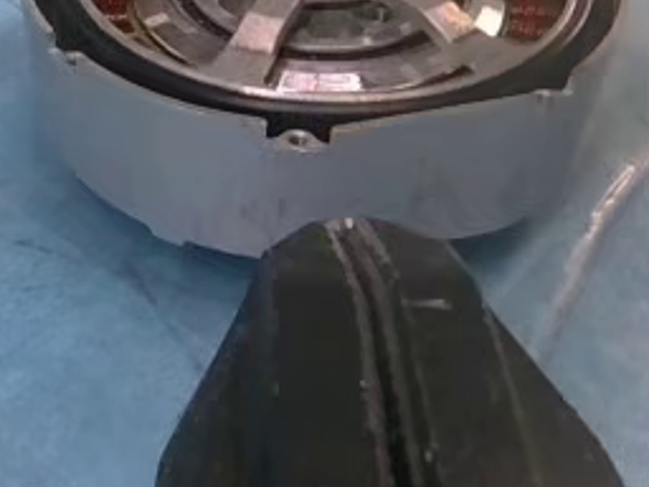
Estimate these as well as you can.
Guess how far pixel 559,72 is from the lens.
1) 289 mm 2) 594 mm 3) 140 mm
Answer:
3)
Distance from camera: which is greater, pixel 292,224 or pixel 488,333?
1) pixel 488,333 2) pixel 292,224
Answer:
2)
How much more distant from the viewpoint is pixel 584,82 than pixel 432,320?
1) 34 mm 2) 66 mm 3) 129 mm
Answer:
2)
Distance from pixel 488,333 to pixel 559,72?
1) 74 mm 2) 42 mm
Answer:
1)
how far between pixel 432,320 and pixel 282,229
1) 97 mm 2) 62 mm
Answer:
2)
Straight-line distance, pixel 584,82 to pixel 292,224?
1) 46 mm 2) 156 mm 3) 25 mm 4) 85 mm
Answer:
1)
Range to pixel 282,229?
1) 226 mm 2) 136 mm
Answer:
2)
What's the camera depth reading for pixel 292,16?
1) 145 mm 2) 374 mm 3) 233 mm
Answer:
1)
